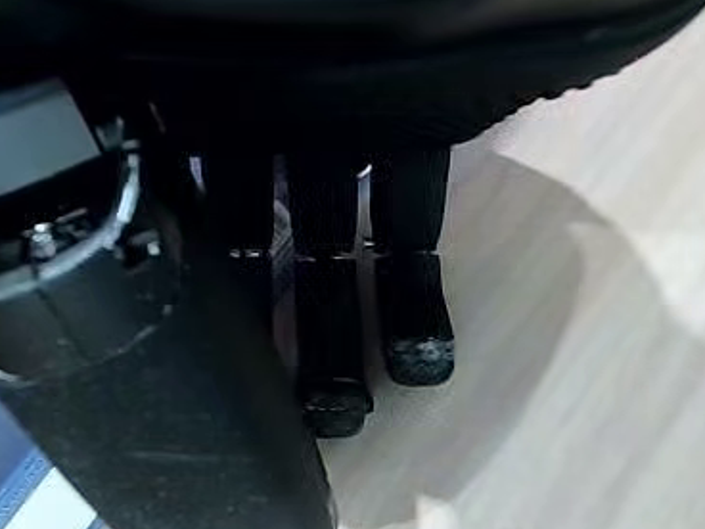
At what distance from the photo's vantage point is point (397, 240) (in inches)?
5.18

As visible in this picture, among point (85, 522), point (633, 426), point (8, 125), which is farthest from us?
point (85, 522)

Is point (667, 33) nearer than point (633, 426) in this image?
Yes

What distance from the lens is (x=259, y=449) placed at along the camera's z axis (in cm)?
6.7

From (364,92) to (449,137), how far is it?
24 mm

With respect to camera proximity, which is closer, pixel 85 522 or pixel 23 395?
pixel 23 395

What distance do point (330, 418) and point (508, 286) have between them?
50mm

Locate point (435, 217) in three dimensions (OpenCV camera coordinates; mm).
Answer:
(17, -10, 130)

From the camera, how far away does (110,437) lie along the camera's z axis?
0.194ft

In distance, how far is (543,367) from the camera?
12.2 cm

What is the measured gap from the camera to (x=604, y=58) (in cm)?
6.5

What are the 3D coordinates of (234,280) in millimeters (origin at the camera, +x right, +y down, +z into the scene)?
(-14, 2, 66)

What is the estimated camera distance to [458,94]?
67 millimetres

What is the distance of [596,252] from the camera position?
131 mm

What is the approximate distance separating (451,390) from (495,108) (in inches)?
2.81

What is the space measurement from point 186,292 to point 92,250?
0.42 inches

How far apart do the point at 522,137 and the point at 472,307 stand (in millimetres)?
50

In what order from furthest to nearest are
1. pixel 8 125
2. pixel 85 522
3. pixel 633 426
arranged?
pixel 85 522 > pixel 633 426 > pixel 8 125

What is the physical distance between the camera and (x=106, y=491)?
0.207 ft

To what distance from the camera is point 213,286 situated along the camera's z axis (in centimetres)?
6.0

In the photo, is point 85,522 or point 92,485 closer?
point 92,485

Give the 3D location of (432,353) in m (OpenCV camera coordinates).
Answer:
(0.016, 0.018, 0.122)

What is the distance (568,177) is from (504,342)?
4.4cm
